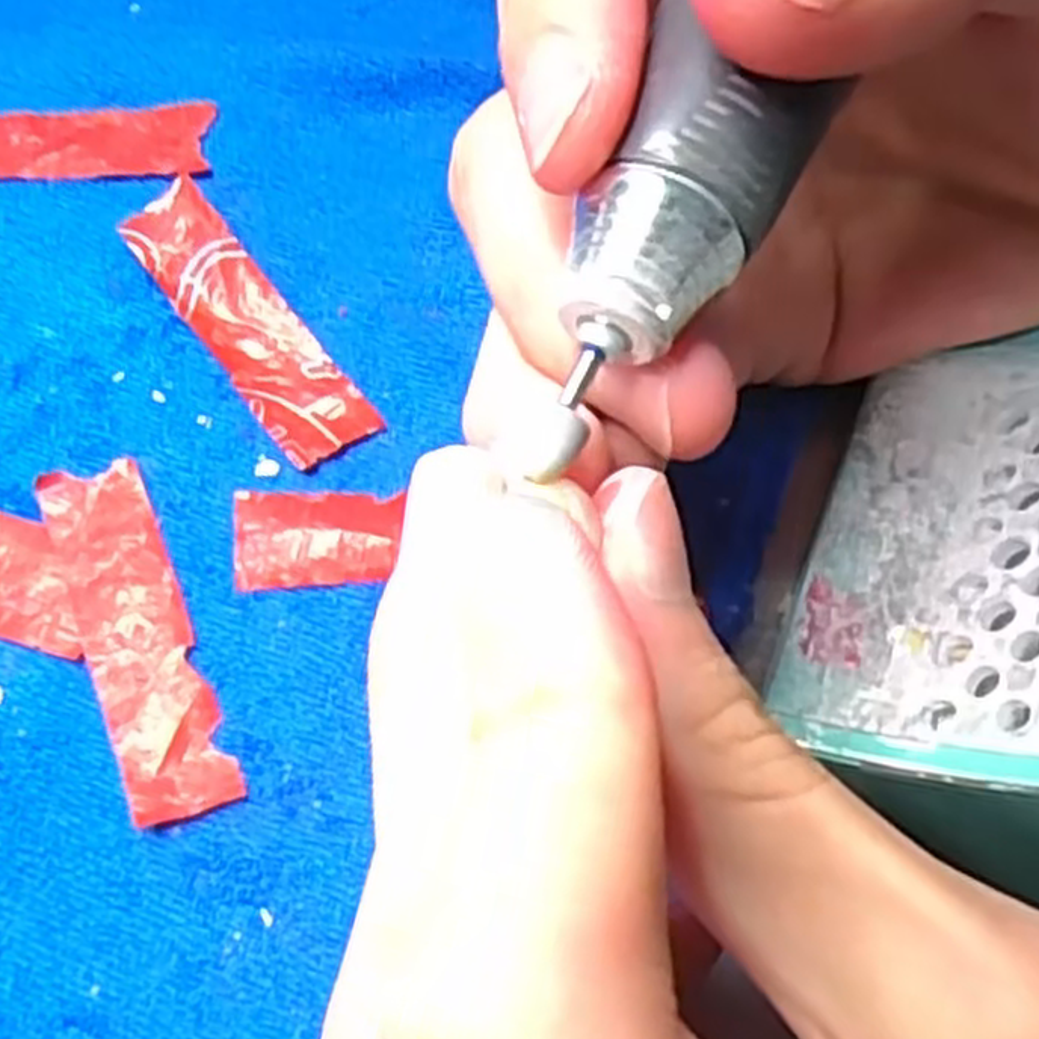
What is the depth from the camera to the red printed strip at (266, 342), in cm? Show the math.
Edges: (149, 206), (344, 451)
Physical size parallel to the image plane ≈ 5.3 cm
Size in the image = √((344 - 149)² + (451 - 206)²) = 313 px
Focal length ≈ 1110 px
Depth = focal length × physical size / size in the image = 1110 × 5.3 / 313 = 18.8 cm
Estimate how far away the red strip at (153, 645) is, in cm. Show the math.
Edges: (76, 476), (191, 820)
Physical size parallel to the image plane ≈ 5.4 cm
Size in the image = √((191 - 76)² + (820 - 476)²) = 363 px
Depth = focal length × physical size / size in the image = 1110 × 5.4 / 363 = 16.5 cm
